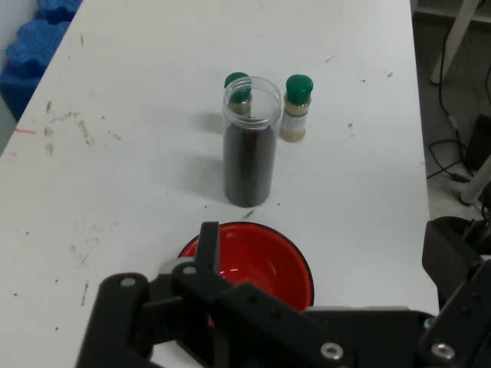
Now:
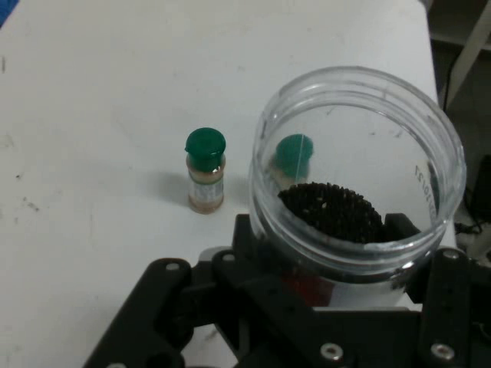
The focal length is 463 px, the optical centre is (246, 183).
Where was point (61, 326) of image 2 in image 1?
[144, 210]
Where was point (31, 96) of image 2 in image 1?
[104, 61]
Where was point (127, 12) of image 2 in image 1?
out of view
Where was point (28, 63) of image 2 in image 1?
[100, 37]
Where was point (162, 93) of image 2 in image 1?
[201, 56]
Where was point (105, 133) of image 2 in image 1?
[161, 86]
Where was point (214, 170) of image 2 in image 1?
[243, 102]
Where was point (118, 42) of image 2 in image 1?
[165, 19]
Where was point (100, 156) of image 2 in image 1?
[159, 102]
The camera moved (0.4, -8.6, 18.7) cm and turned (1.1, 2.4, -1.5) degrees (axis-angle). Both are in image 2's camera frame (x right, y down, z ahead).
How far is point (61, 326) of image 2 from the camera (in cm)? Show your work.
In image 1: (144, 210)
Lens distortion: small
Corrected for the turn = (144, 210) rotated by (-1.1, -2.4, 1.5) degrees = (123, 216)
Disparity in y = 216 - 326 = -110 px
Pixels from centre = 216 - 183 = 33 px
Depth = (focal length · move down - pixels from centre · move ahead) / disparity = (463 · (-8.6) - 33 · 18.7) / (-110) = (-3981.8 - 617.1) / (-110) = -4598.9 / (-110) = 41.8 cm
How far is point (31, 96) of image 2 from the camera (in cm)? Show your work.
In image 1: (104, 61)
Lens distortion: small
Corrected for the turn = (104, 61) rotated by (-1.1, -2.4, 1.5) degrees = (86, 65)
Disparity in x = 86 - 31 = 55 px
Pixels from centre = 86 - 246 = -160 px
Depth = (focal length · move right - pixels from centre · move ahead) / disparity = (463 · 0.4 - (-160) · 18.7) / 55 = (185.2 - (-2992)) / 55 = 3177.2 / 55 = 57.8 cm
